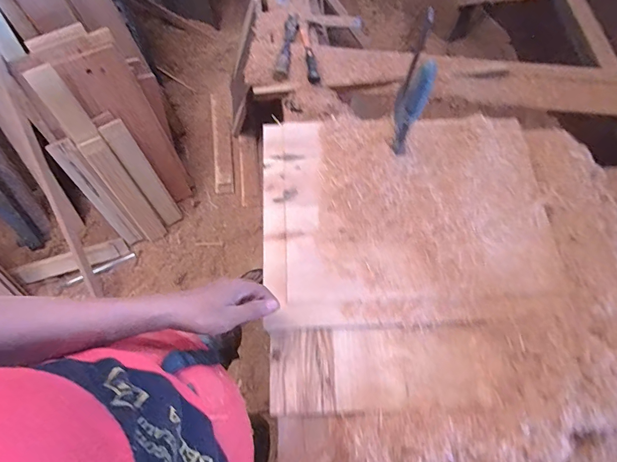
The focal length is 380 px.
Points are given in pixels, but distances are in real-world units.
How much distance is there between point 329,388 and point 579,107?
1063 millimetres

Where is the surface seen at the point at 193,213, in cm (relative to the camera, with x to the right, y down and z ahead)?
(-49.7, -7.7, 162.8)

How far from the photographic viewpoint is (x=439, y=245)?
0.659 m

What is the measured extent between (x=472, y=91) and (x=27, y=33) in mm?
1406

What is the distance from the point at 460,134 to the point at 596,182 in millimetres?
273

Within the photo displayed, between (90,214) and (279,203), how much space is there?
4.023ft

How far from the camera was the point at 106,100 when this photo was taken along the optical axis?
1.256 meters

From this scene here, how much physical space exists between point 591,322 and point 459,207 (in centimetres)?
27.9

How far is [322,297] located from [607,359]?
0.426 metres

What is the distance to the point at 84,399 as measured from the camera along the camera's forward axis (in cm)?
22.3

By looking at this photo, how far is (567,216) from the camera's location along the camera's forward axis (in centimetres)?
69.4

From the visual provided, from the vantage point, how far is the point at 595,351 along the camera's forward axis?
566 millimetres

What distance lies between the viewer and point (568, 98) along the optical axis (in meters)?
1.079

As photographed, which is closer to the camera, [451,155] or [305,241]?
[305,241]

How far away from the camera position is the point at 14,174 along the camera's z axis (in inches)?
57.41

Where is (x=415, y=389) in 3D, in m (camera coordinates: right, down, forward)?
(0.169, 0.251, 0.597)

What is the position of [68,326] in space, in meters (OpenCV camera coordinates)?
(-0.237, 0.095, 0.371)

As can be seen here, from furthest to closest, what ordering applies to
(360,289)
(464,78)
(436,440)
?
(464,78), (360,289), (436,440)

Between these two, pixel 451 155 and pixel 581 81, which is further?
pixel 581 81

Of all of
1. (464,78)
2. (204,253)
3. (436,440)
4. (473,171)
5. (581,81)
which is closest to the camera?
(436,440)

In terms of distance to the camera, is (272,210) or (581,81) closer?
(272,210)

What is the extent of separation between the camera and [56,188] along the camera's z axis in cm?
143.3

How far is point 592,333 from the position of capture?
590mm
